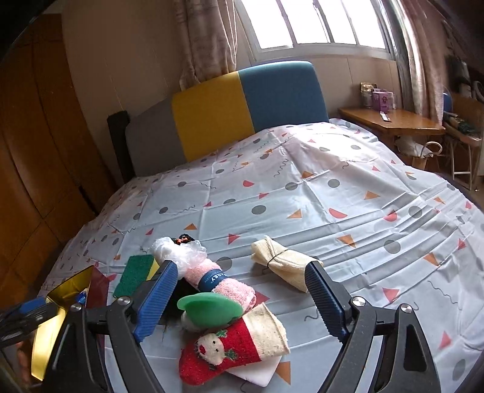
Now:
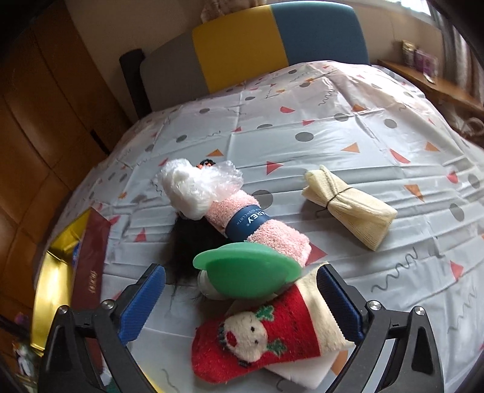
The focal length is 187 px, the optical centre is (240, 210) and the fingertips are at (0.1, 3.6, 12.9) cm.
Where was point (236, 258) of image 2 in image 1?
[205, 300]
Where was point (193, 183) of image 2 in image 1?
[174, 256]
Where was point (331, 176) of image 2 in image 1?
[272, 243]
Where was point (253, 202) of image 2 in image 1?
[216, 267]
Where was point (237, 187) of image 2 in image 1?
[204, 258]
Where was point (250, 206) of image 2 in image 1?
[213, 270]
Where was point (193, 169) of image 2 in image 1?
[174, 246]
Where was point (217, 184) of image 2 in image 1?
[190, 257]
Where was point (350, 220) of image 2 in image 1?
[284, 274]
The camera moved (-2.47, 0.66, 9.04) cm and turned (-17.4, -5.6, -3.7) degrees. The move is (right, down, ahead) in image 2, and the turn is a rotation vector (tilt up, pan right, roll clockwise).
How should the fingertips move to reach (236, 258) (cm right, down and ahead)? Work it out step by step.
Same point in image 1: (205, 300)
Lens distortion: too large to triangulate
Estimated depth ≈ 10.8 cm
Right of the camera = (x - centre x) · depth / focal length = (236 - 240) · 10.8 / 187 = -0.2 cm
Down from the camera = (y - centre y) · depth / focal length = (258 - 210) · 10.8 / 187 = 2.8 cm
Offset = (right, down, depth) - fingertips = (-0.2, 2.8, 10.8) - (0.1, 3.6, 12.9) = (-0.3, -0.8, -2.1) cm
Would closing now pinch that exact spot? maybe
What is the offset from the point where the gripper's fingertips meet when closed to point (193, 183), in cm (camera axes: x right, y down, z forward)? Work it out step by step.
Same point in image 1: (174, 256)
Lens distortion: too large to triangulate
Estimated depth ≈ 16.3 cm
Right of the camera ≈ -4.3 cm
Down from the camera ≈ -2.5 cm
Offset = (right, down, depth) - fingertips = (-4.3, -2.5, 16.3) - (0.1, 3.6, 12.9) = (-4.4, -6.1, 3.4) cm
Would closing now pinch that exact spot? no
